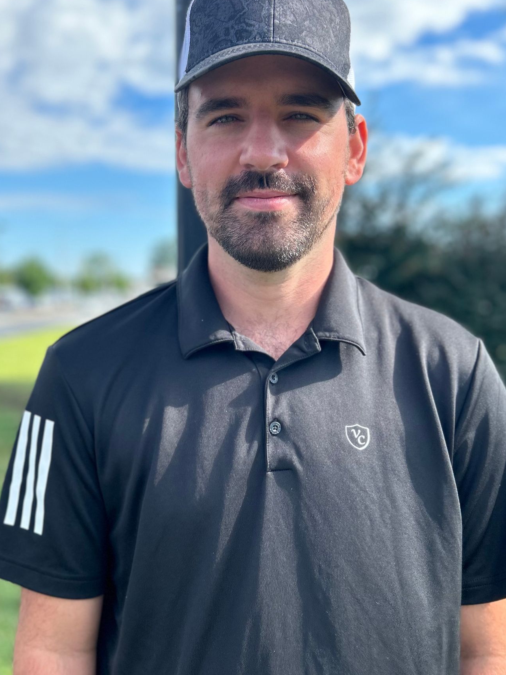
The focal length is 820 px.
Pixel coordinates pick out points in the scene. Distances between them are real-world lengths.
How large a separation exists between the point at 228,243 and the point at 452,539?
70 centimetres

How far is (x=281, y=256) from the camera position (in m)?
1.57

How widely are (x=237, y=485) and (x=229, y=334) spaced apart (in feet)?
0.96

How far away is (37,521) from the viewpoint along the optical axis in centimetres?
154

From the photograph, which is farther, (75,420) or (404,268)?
(404,268)

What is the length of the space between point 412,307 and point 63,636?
976mm

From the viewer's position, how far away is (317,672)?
1.45 m

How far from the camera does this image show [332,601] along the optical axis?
4.81 feet

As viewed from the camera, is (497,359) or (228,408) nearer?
(228,408)

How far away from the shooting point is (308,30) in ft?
5.12

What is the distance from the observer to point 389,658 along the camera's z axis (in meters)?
1.48

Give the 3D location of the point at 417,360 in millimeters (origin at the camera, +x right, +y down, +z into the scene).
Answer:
(322, 44, 1627)

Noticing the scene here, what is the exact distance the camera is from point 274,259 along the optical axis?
158 cm

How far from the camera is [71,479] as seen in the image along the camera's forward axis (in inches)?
59.8

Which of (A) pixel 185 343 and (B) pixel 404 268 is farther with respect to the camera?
(B) pixel 404 268

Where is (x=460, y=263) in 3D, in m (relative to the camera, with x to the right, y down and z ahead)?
(2.54, -0.91, 10.12)

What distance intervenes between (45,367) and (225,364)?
35cm

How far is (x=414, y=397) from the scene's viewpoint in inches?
63.0

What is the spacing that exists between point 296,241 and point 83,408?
514 millimetres

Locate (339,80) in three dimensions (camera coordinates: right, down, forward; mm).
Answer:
(165, -492, 1572)

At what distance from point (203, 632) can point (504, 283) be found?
921 centimetres
